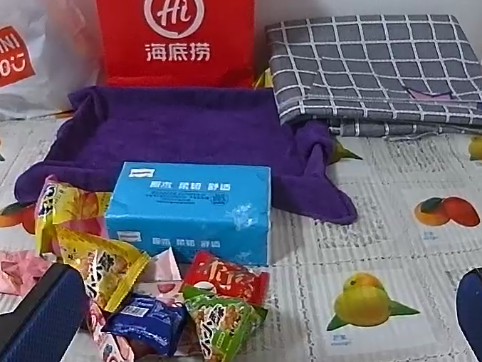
Which side of the photo, bottom or top, should a crop start from so that the blue packet at column 149, row 321 disappears before the blue tissue pack?
bottom
Is there more horizontal room between the purple towel at column 114, row 128 and the left edge of the photo than between it and the right edge?
no
If the blue tissue pack were used as a stand-in for the size of the grey checked cloth at column 367, row 73, would that underestimate or overestimate the size of the grey checked cloth at column 367, row 73?
underestimate
To move the blue packet at column 149, row 321 closer to the middle of the picture, which way would it have to go, right or left?
right
